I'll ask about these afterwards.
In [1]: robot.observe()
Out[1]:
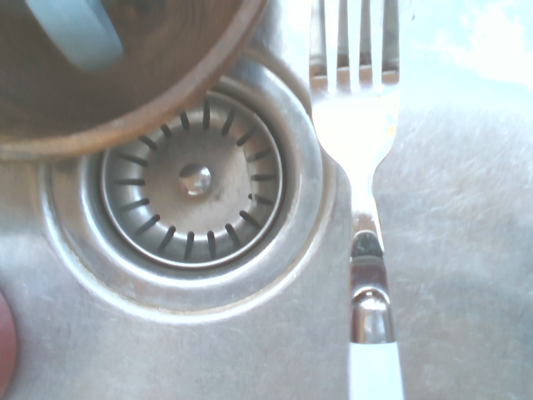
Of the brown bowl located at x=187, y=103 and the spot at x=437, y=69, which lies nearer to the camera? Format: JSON {"answer": "brown bowl located at x=187, y=103"}
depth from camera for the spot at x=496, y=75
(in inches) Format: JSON {"answer_in": 8}
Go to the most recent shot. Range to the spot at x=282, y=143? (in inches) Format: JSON {"answer_in": 8}
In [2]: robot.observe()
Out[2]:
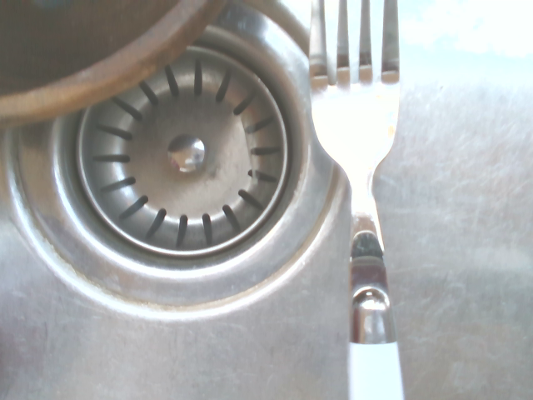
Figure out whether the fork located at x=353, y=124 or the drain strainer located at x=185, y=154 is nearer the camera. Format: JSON {"answer": "fork"}
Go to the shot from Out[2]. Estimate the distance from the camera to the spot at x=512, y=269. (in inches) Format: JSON {"answer_in": 7}
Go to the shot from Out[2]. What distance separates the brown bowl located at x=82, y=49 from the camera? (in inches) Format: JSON {"answer_in": 6}
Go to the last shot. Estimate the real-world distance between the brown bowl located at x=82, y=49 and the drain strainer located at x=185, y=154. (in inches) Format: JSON {"answer_in": 2}
